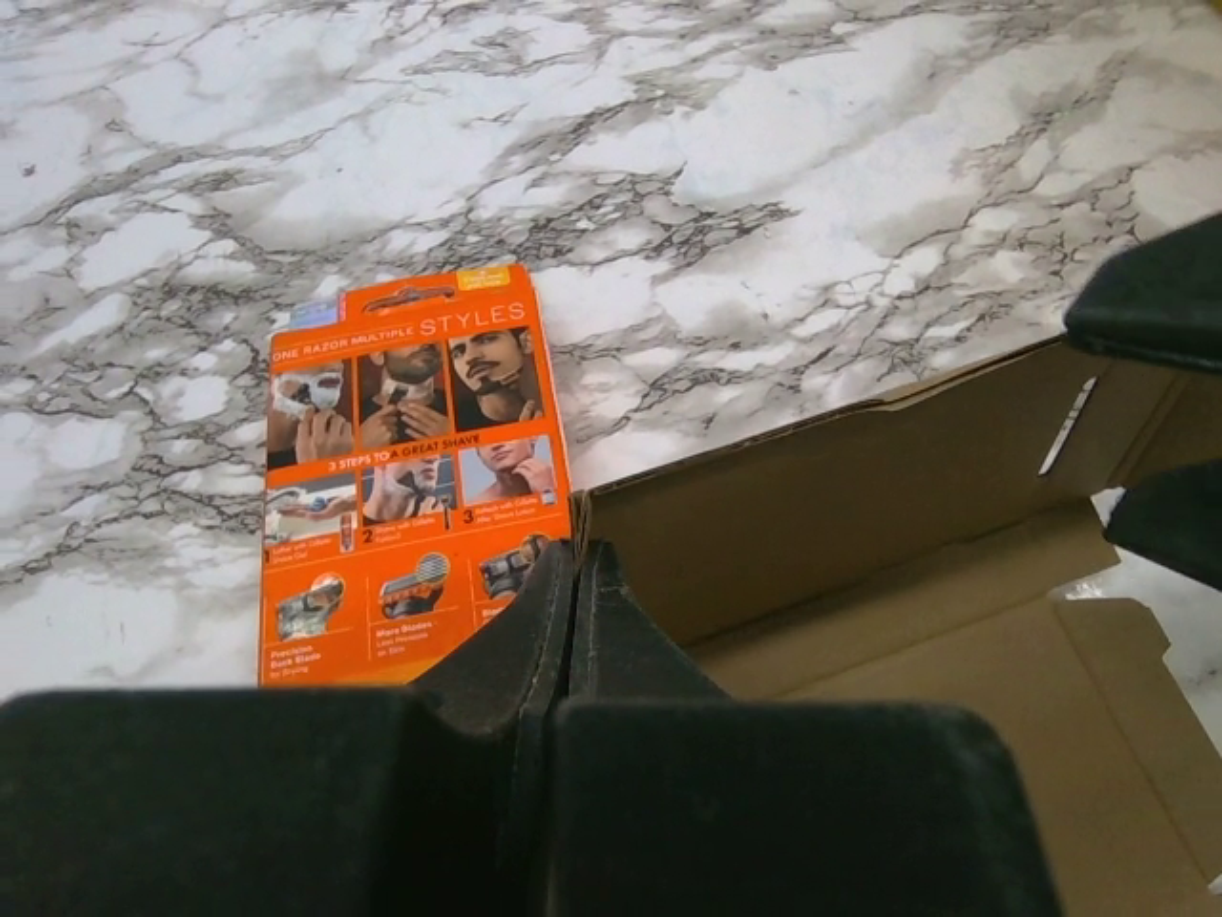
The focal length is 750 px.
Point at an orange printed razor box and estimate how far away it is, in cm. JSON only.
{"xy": [417, 497], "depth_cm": 23.7}
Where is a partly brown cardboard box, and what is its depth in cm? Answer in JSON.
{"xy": [875, 549], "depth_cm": 21.1}
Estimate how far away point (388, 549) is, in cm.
22.9
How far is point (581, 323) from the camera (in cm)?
29.9
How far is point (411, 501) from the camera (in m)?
0.237
